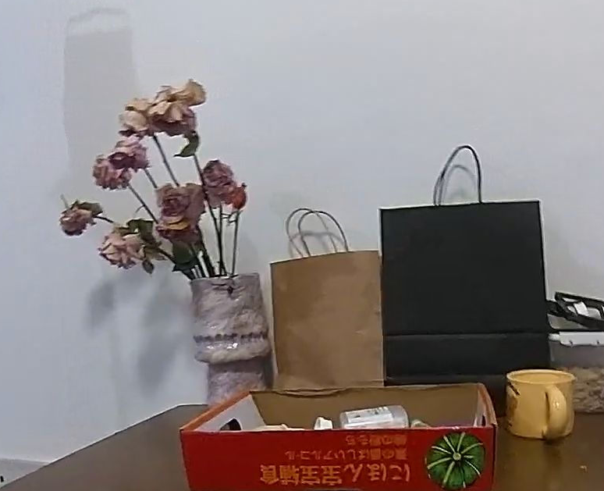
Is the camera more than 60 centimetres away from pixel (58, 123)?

Yes.

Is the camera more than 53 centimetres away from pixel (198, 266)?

Yes.

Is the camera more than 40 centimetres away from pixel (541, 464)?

Yes.

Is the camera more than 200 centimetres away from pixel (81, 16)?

No.

